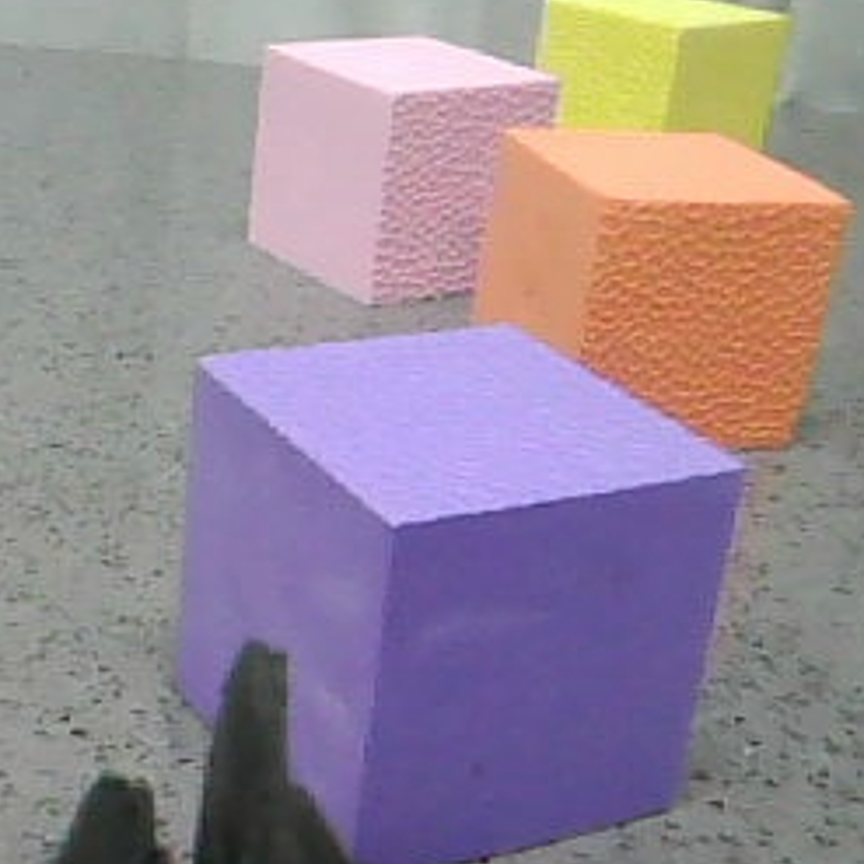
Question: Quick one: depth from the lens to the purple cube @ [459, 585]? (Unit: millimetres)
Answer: Maybe 226 millimetres.

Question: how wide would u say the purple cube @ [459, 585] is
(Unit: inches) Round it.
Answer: Best guess: 3 inches.

